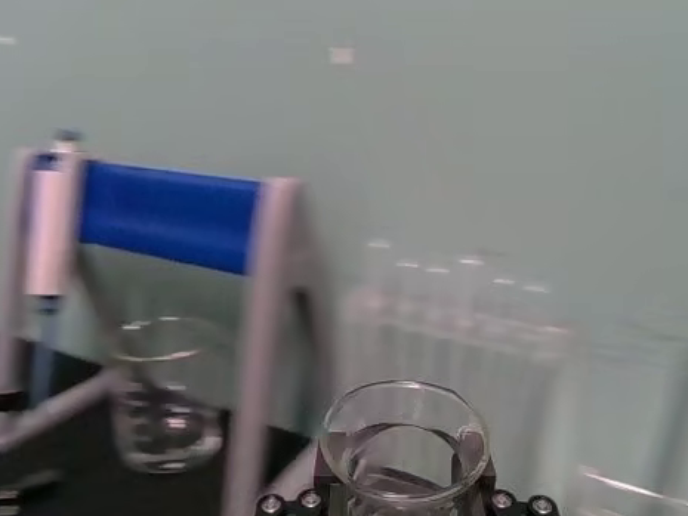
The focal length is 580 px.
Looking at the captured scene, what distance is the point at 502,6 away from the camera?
1.267 ft

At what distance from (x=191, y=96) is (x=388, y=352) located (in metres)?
0.29

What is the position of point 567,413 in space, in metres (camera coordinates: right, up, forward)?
(0.172, -0.120, 0.437)

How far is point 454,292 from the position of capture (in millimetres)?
403

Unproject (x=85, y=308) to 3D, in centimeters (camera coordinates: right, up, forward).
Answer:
(-30.4, -6.0, 69.9)

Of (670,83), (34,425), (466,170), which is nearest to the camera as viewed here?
(670,83)

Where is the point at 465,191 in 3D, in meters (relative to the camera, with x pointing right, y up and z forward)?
(0.091, 0.050, 0.433)

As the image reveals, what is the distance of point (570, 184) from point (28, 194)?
436 millimetres

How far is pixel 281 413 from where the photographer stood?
59.0cm

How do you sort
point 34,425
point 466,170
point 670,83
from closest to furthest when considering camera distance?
1. point 670,83
2. point 466,170
3. point 34,425

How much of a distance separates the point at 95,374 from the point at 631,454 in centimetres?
57.2

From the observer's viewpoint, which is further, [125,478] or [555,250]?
[125,478]

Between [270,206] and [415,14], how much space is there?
17.3 cm

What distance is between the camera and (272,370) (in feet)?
1.38

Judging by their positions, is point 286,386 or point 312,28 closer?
point 312,28

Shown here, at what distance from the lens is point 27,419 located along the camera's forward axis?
0.57 metres

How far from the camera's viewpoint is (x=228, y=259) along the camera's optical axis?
43.1 centimetres

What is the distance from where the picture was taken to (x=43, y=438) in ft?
1.86

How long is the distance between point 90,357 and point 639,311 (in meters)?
0.61

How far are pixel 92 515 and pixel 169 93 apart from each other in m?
0.37

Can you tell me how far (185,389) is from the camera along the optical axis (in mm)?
509

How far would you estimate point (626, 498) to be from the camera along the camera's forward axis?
0.42m

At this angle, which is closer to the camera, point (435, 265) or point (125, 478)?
point (435, 265)
